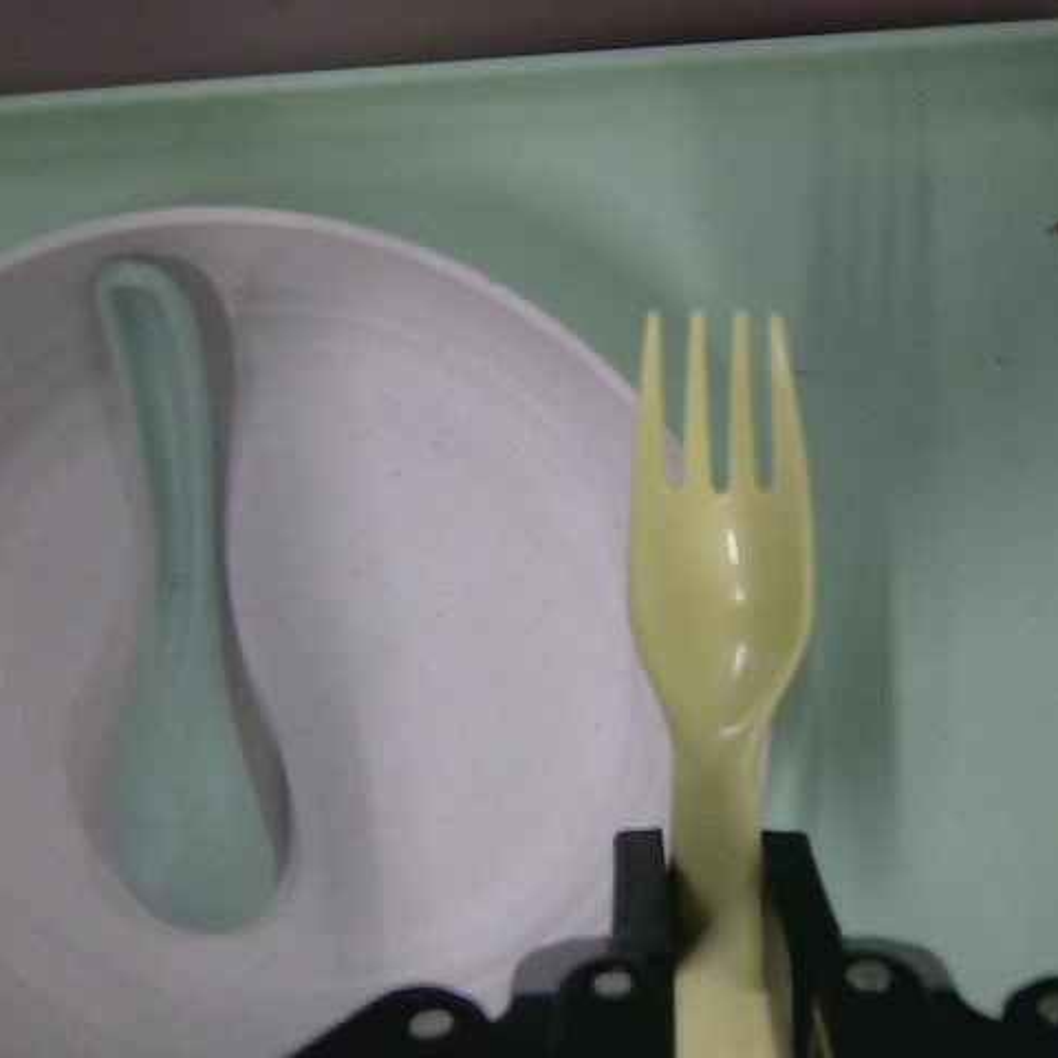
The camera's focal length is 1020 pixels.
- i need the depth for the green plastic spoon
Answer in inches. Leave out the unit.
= 9.2
